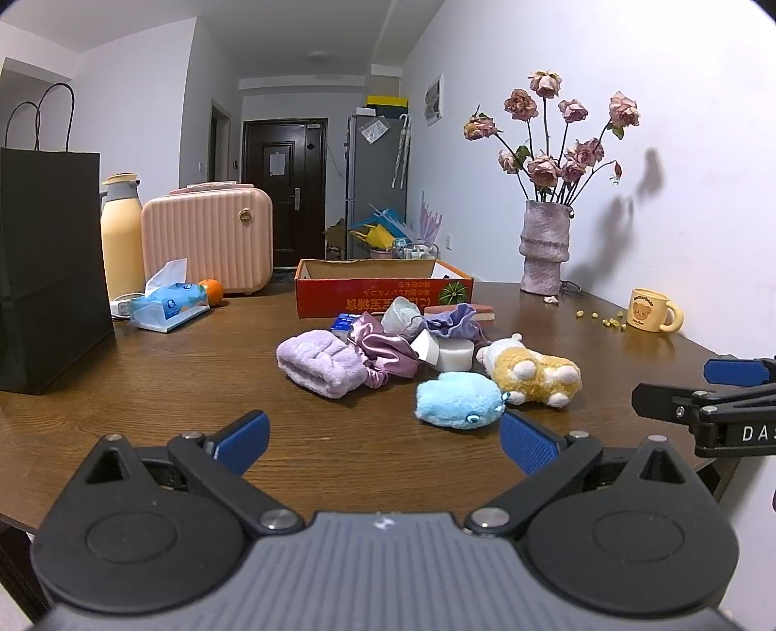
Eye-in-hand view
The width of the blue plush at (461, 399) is 8.6 centimeters.
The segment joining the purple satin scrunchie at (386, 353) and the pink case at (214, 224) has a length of 52.0 centimeters.
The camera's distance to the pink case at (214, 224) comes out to 68.9 centimeters.
